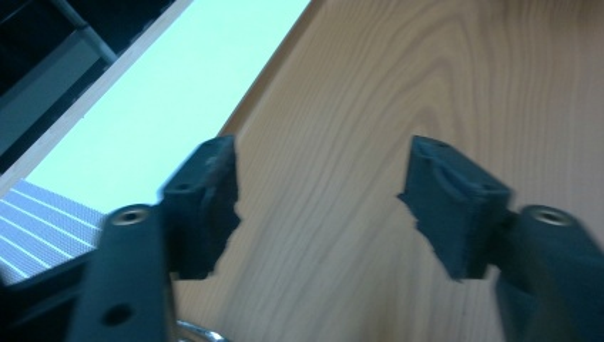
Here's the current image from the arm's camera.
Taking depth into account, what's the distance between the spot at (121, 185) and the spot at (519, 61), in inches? 12.3 in
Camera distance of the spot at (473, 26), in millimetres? 234 mm
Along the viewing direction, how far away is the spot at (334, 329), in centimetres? 14.3 cm
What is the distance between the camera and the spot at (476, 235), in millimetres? 78 mm
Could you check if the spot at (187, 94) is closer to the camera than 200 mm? no
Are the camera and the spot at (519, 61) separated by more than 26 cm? no
